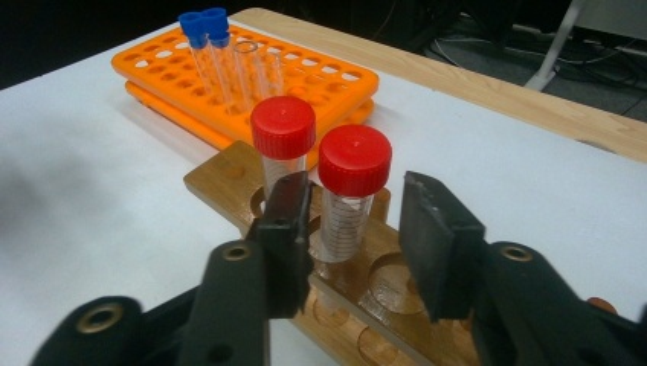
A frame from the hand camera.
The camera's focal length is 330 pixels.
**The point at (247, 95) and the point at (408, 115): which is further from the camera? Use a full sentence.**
Between the point at (247, 95) and the point at (408, 115), the greater distance from the camera belongs to the point at (408, 115).

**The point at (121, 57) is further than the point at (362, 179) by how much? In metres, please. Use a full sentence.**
The camera's distance to the point at (121, 57) is greater than its distance to the point at (362, 179) by 0.237 m.

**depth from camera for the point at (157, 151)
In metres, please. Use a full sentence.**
The depth of the point at (157, 151) is 0.298 m.

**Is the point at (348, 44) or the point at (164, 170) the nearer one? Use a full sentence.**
The point at (348, 44) and the point at (164, 170) differ in depth, and the closer of them is the point at (164, 170).

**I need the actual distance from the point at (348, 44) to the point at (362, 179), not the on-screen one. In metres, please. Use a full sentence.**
The point at (348, 44) and the point at (362, 179) are 0.425 m apart.

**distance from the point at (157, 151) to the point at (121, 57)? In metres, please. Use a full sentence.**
Going straight from the point at (157, 151) to the point at (121, 57) covers 0.113 m.

